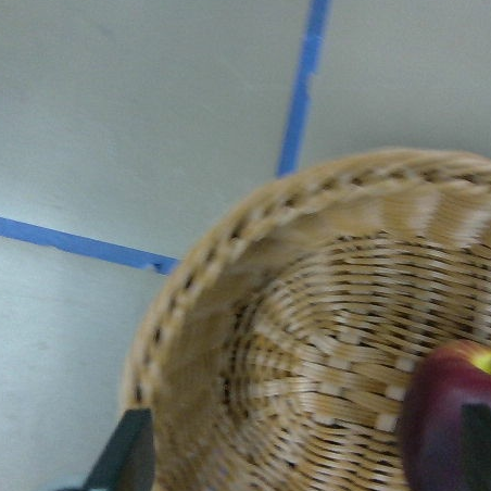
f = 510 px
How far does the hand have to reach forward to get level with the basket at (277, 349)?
9.8 cm
